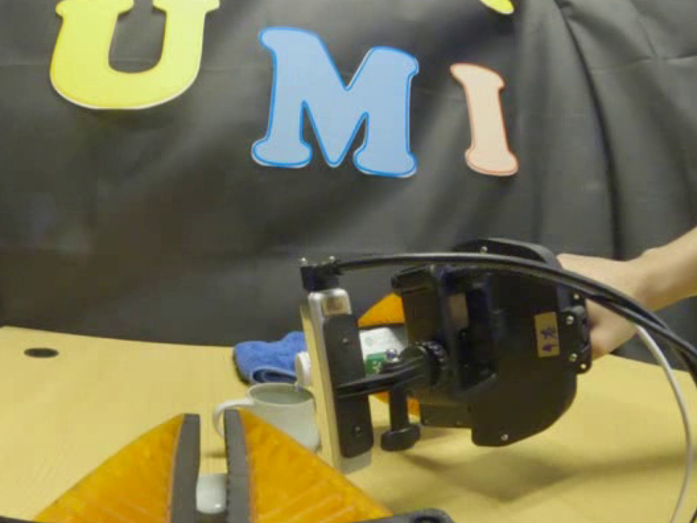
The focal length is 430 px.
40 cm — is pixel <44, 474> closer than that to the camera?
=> yes
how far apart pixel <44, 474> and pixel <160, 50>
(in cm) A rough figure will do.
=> approx. 80 cm
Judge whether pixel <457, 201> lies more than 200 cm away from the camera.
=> no
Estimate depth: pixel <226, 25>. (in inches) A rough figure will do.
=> approx. 28 in
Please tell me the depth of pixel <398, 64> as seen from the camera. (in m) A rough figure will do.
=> approx. 0.85 m
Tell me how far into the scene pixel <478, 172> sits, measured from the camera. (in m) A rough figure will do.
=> approx. 0.94 m
